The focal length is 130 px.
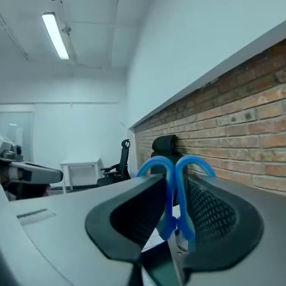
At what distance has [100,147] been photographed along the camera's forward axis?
3305 mm

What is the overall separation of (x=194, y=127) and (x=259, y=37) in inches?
26.67

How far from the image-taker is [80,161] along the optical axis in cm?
308.1

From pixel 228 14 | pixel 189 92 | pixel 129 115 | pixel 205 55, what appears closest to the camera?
pixel 228 14

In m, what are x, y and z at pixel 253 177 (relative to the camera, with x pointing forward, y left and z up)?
(0.446, -0.465, -0.180)

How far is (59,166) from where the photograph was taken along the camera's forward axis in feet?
10.139

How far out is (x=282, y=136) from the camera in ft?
0.988

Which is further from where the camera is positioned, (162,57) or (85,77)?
(85,77)

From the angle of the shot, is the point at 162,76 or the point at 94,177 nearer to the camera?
the point at 162,76

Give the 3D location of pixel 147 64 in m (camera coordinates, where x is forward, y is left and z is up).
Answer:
(1.368, -0.017, 0.930)

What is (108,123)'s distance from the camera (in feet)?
10.990

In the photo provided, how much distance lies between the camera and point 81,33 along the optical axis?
200.4cm

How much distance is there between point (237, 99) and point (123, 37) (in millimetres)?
2677

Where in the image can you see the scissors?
(167, 212)

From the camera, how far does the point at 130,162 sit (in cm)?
343.2

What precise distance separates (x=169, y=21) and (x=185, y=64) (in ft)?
1.718

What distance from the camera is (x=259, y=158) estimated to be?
41.2cm

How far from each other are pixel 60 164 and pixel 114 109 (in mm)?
1812
